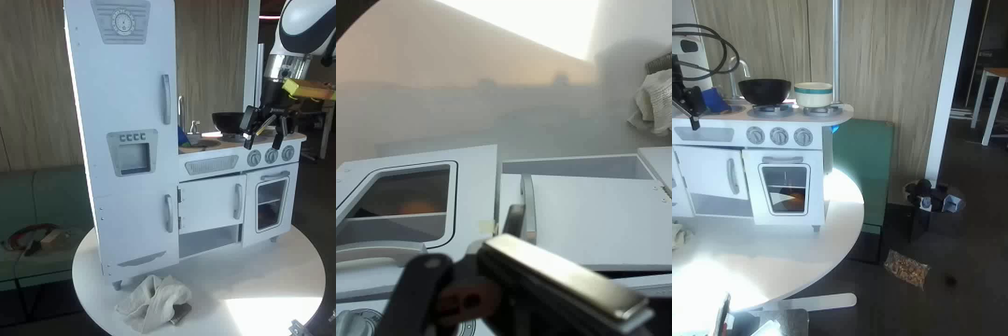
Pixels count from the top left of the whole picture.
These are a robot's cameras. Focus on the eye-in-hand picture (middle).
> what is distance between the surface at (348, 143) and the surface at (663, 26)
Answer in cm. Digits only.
57.4
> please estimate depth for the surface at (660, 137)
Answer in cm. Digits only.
62.9
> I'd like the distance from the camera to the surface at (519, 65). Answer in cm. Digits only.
58.6
